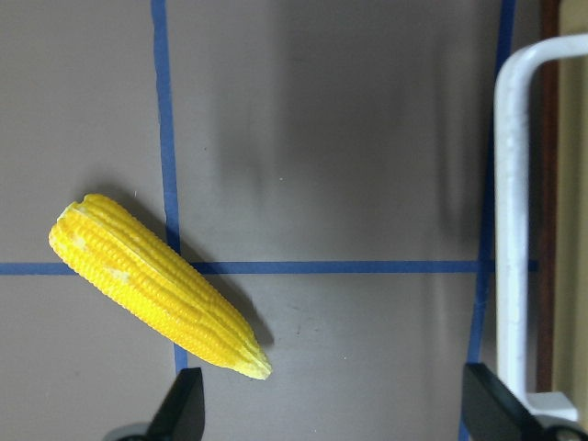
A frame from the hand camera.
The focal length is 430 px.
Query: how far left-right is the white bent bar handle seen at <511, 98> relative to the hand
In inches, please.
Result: For the white bent bar handle seen at <511, 98>: 3 inches right.
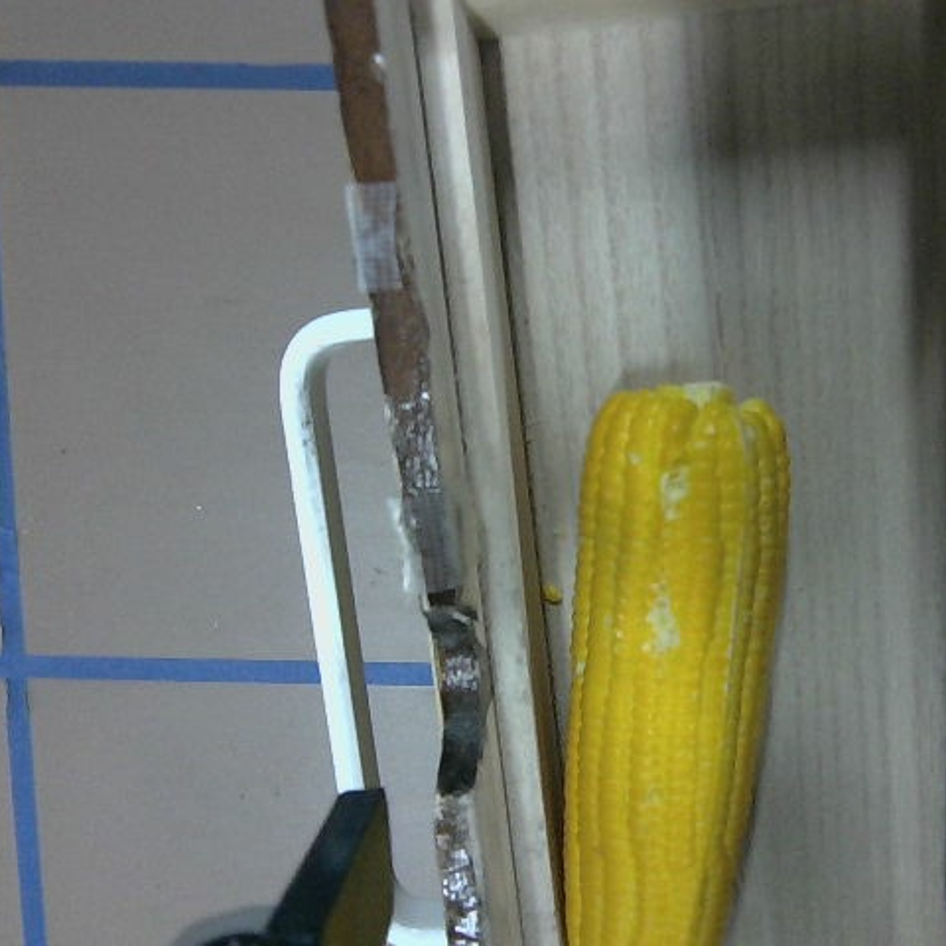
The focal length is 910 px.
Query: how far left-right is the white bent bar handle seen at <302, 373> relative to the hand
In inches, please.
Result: For the white bent bar handle seen at <302, 373>: 3 inches left.
